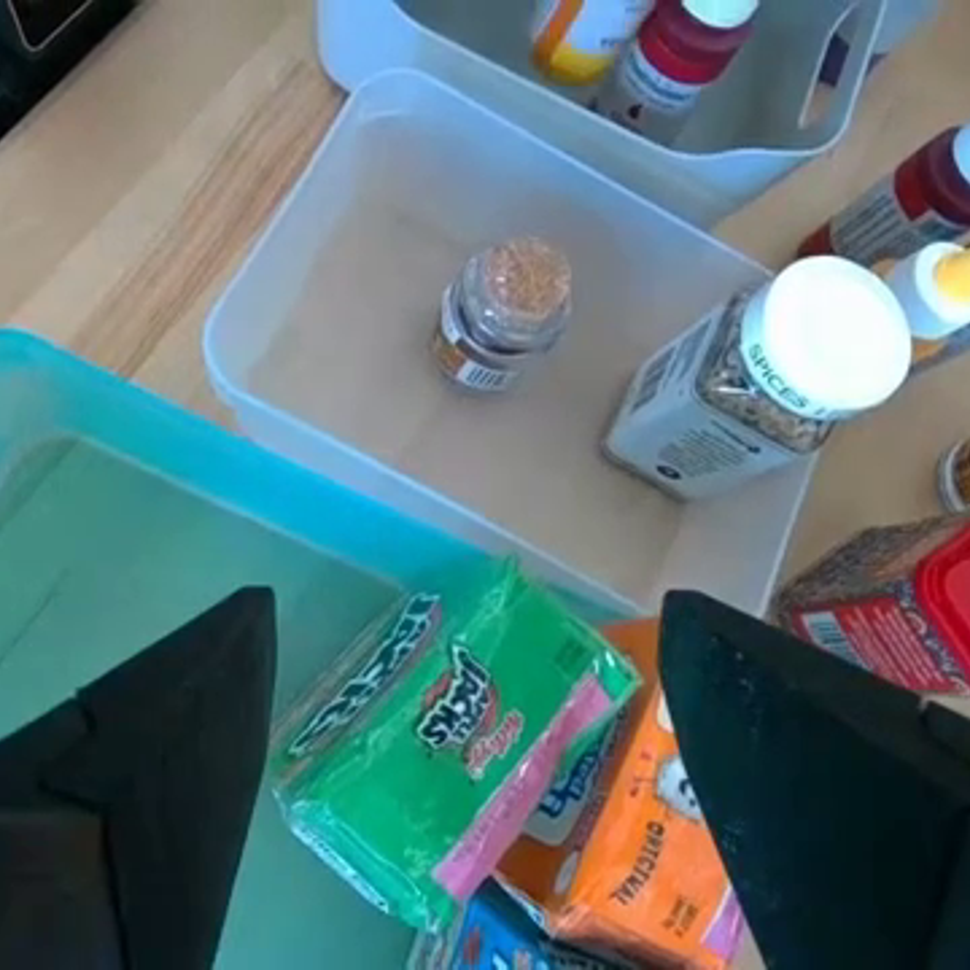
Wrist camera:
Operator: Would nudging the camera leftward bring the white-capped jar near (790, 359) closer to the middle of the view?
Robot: No.
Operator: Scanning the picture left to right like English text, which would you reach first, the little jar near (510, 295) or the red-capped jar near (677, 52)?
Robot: The little jar.
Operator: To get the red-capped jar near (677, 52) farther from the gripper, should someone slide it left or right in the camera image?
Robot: Right.
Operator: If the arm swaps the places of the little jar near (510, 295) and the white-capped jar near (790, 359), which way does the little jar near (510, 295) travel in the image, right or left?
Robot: Right.
